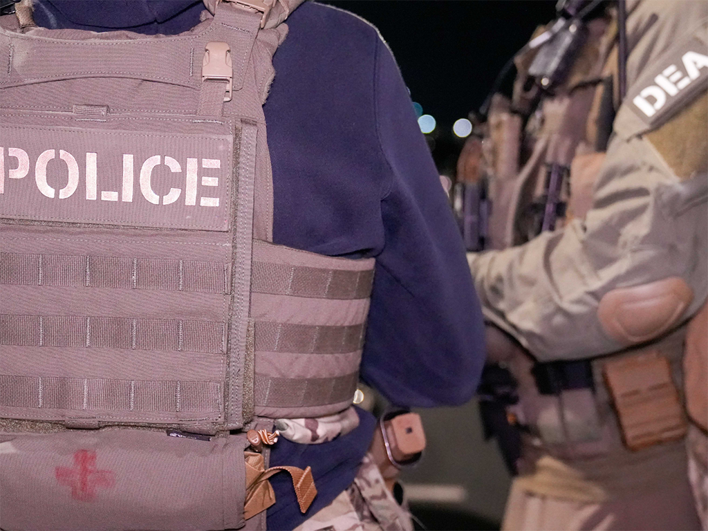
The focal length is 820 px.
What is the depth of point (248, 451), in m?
0.688
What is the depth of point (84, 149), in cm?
64.9
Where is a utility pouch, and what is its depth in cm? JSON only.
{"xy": [646, 400], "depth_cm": 99.2}
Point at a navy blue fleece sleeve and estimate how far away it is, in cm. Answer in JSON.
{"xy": [418, 269], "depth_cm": 75.4}
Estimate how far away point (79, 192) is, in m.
0.654
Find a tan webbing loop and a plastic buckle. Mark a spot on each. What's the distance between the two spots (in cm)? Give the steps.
Tan webbing loop: at (265, 489), depth ≈ 69.2 cm
Plastic buckle: at (218, 66), depth ≈ 64.8 cm
Gap across the image ≈ 34.7 cm
Depth gap = 69.2 - 64.8 = 4.4 cm
Total distance = √(gap across the image² + depth gap²) = √(34.7² + 4.4²) = 35.0 cm
